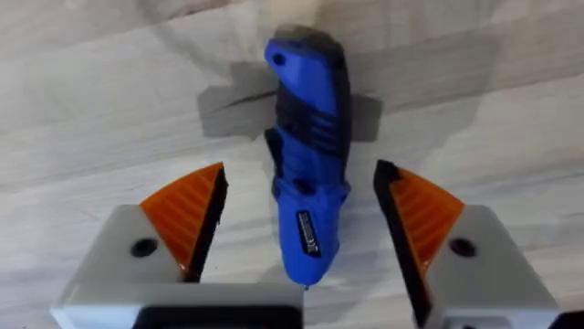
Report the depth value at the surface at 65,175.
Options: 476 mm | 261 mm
261 mm
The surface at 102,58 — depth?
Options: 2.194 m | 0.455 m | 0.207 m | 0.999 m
0.207 m
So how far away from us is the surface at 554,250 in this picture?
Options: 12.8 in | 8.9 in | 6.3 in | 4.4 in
12.8 in
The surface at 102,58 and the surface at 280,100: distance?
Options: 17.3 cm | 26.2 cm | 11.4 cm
11.4 cm
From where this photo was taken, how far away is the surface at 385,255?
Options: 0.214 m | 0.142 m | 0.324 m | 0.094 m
0.324 m
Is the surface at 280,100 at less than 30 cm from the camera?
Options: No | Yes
Yes
